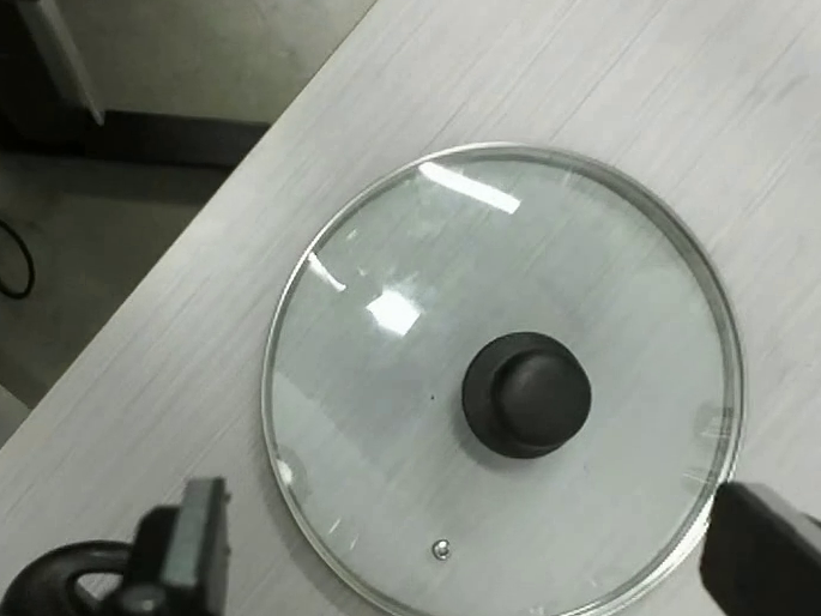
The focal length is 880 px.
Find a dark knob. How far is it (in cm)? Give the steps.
Pixel: (527, 398)
Edge pixels: (471, 430), (577, 359)
Span in pixels = sqrt((577 - 471)^2 + (430 - 359)^2) = 128 px
Actual span: about 6.0 cm
Distance from the camera = focal length * actual span / span in pixels = 880 * 6.0 / 128 = 41.2 cm
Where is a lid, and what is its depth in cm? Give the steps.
Pixel: (506, 356)
Edge pixels: (263, 392), (742, 392)
Span in pixels = 742 - 263 = 479 px
Actual span: about 24.8 cm
Distance from the camera = focal length * actual span / span in pixels = 880 * 24.8 / 479 = 45.6 cm
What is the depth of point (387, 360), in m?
0.448
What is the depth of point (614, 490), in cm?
46.0
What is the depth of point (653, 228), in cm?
45.6
